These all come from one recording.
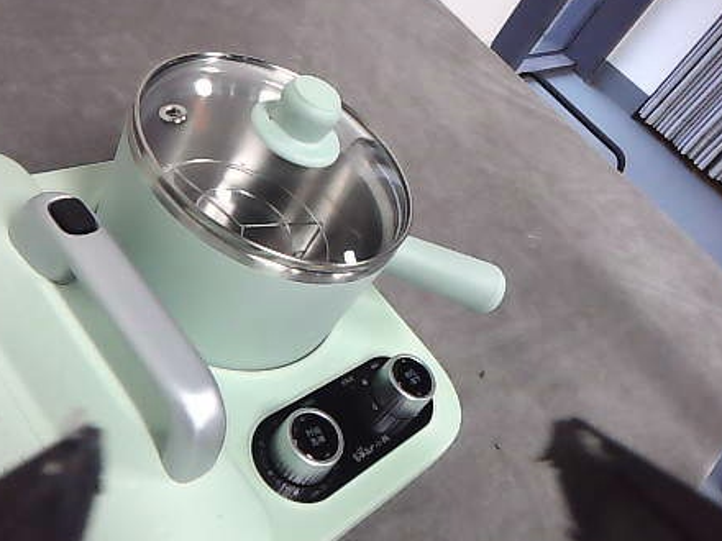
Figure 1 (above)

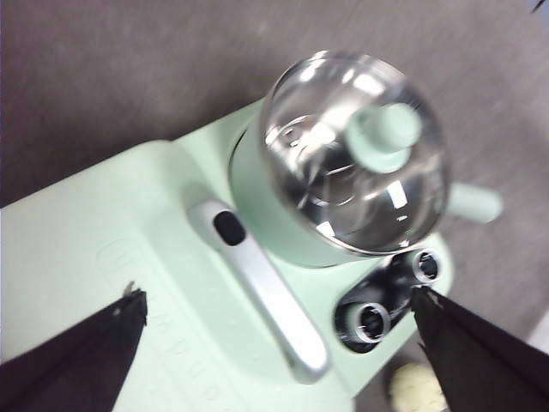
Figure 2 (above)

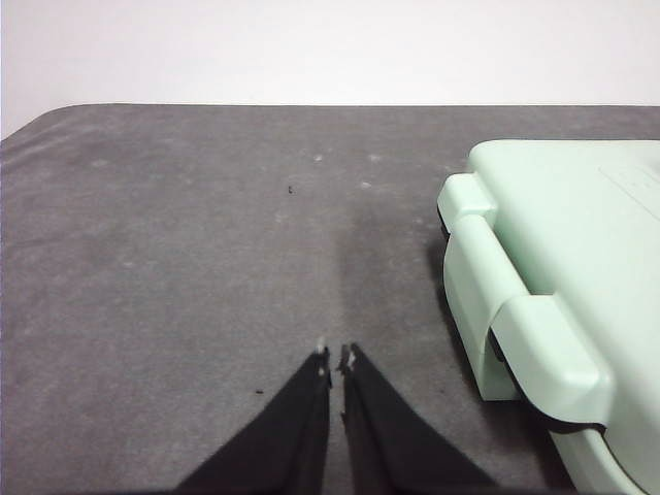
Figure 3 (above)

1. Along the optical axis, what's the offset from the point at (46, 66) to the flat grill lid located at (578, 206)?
-38.1 centimetres
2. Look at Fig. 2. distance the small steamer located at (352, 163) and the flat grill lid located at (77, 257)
19.1 centimetres
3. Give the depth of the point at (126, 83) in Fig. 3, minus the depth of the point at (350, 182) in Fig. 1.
24.2 centimetres
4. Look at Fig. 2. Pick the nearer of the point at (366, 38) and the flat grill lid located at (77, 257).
the flat grill lid located at (77, 257)
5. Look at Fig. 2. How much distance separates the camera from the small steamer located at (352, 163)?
27.2 centimetres
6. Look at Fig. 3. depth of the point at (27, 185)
45.8 centimetres
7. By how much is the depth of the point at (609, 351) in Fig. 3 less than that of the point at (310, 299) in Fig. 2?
15.6 centimetres
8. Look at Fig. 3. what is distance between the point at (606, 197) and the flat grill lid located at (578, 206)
2.2 centimetres
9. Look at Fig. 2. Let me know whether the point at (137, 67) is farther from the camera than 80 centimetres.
no
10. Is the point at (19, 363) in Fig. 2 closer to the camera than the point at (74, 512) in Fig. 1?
yes
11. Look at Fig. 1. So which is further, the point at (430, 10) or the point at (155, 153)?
the point at (430, 10)
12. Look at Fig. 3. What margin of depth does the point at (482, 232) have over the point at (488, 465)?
3.5 centimetres
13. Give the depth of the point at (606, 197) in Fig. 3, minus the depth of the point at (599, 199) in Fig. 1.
-62.2 centimetres
